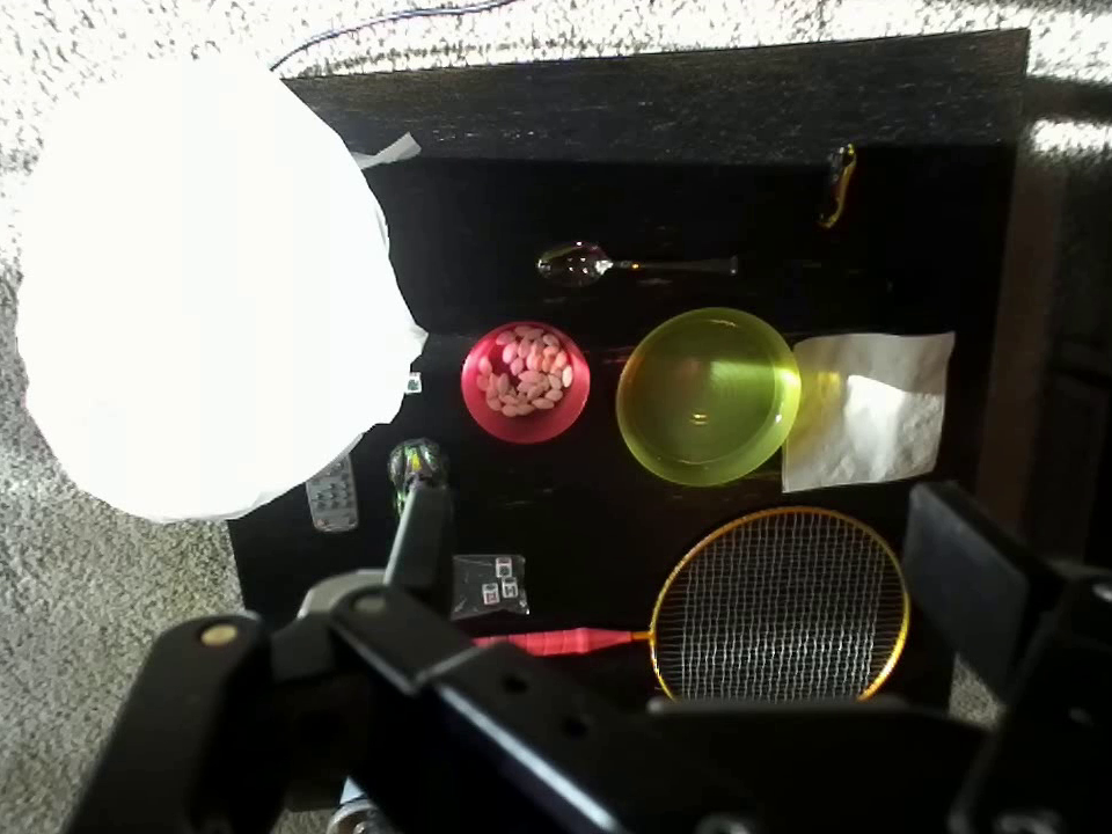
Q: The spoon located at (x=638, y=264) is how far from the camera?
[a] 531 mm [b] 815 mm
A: [b]
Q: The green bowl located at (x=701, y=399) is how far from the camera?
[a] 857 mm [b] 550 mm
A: [a]
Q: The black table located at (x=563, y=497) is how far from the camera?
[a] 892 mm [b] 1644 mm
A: [a]
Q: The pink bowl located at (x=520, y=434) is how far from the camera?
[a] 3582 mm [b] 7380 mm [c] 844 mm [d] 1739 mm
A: [c]
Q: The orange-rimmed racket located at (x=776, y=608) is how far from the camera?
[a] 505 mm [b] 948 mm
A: [b]
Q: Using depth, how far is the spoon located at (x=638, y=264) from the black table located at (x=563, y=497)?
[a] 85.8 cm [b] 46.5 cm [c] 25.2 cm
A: [c]
